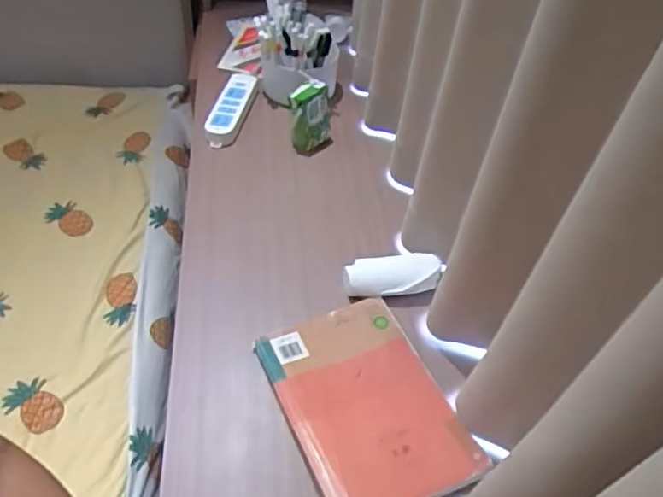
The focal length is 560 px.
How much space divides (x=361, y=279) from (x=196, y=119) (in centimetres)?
111.6

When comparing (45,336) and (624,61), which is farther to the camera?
(45,336)

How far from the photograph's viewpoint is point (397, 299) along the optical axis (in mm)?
771

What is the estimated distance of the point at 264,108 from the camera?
1094mm

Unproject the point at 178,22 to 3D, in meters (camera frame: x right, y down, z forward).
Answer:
(-0.414, -0.611, 1.501)

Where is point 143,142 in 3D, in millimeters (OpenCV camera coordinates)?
(-517, -293, 1531)

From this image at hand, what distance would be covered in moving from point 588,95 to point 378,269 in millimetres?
368

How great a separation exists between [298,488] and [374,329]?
0.733 feet

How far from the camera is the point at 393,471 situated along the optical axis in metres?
0.588

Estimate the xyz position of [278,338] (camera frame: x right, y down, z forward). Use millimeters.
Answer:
(-67, 114, 703)

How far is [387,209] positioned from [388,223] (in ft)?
0.109

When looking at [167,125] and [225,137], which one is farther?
[167,125]

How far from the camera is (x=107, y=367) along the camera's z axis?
1.080 m

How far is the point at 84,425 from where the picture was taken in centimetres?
100.4

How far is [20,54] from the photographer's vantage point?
5.056 ft

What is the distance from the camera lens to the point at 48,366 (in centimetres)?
108.1

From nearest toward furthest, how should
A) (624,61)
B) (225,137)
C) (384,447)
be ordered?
(624,61) < (384,447) < (225,137)

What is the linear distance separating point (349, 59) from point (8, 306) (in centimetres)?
89.8

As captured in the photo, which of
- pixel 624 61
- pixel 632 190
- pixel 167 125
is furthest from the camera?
pixel 167 125

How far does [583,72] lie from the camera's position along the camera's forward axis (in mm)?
472

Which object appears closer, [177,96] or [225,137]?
[225,137]

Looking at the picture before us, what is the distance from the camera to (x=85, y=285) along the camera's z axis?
1233 millimetres

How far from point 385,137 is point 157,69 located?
97.7cm
